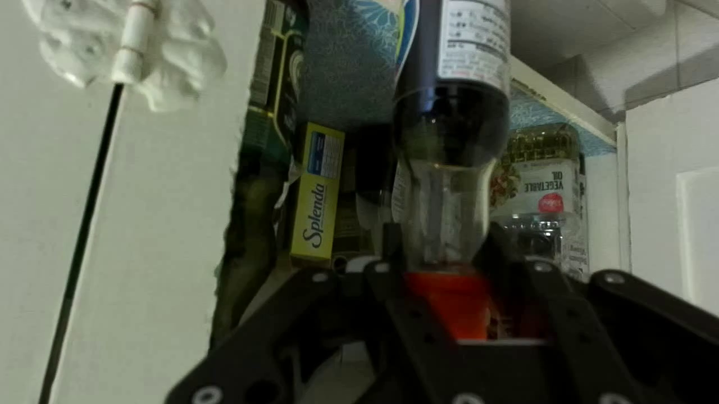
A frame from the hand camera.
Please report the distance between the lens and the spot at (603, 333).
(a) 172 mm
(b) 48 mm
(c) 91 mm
(c)
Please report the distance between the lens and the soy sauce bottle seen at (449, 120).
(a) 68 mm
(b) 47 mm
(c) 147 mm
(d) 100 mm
(c)
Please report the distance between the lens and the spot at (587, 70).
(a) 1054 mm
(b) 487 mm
(b)
